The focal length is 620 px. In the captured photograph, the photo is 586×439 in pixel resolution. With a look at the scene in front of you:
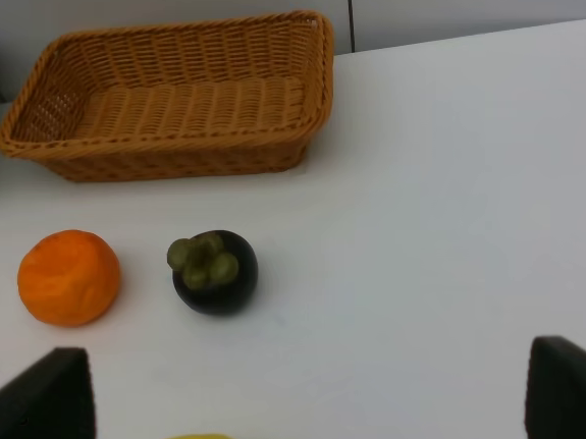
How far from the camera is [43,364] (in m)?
0.108

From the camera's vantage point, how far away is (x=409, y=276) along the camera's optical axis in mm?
460

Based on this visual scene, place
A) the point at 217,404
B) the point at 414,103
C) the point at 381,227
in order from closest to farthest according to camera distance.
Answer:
the point at 217,404
the point at 381,227
the point at 414,103

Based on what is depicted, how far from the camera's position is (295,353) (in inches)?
16.85

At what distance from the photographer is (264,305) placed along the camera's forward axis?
0.459m

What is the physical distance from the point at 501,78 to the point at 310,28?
0.644ft

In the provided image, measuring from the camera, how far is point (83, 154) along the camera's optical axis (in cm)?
50.9

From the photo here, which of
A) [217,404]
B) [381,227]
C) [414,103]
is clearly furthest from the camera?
[414,103]

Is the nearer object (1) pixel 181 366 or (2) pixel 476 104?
(1) pixel 181 366

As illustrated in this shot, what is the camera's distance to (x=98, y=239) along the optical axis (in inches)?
18.38

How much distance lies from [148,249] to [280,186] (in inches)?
4.91

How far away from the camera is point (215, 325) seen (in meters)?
0.452

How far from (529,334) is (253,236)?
219 mm

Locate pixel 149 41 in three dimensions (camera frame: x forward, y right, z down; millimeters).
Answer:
(653, -150, -187)

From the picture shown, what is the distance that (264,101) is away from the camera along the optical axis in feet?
2.101

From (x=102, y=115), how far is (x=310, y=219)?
0.932 ft

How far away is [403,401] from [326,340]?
0.066 meters

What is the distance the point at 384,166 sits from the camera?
54.4 centimetres

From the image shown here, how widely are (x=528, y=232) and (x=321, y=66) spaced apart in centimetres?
22.8

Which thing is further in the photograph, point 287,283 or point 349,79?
point 349,79

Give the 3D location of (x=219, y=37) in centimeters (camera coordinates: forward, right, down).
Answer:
(64.8, -7.6, -19.0)

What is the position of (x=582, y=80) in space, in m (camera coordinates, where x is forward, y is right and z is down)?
(0.589, 0.272, -0.130)

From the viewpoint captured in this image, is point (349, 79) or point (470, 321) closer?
point (470, 321)
